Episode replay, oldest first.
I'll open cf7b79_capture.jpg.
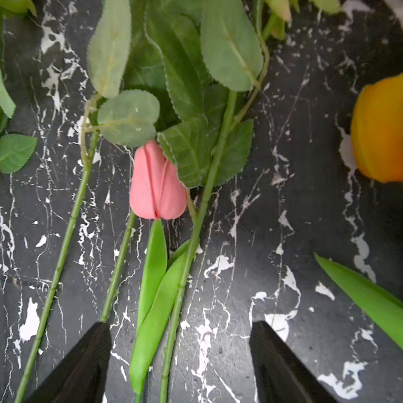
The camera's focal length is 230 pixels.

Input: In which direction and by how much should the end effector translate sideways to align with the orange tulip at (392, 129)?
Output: 3.3 inches to the right
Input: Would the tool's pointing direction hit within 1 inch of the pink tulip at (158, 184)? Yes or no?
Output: no
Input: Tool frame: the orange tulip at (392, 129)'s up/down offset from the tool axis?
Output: 2.8 inches up
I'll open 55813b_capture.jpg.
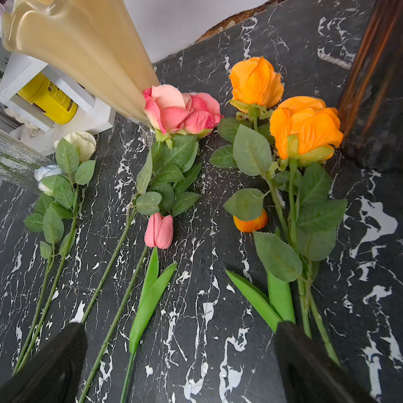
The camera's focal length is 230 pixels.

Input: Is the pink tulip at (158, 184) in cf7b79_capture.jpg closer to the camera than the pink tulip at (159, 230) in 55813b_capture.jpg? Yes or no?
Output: yes
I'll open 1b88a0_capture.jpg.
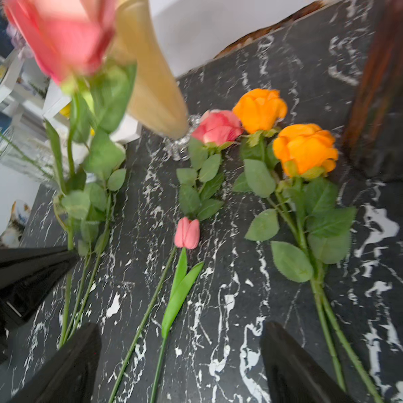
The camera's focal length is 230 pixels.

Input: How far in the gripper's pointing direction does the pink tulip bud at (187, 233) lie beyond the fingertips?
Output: 8.7 inches
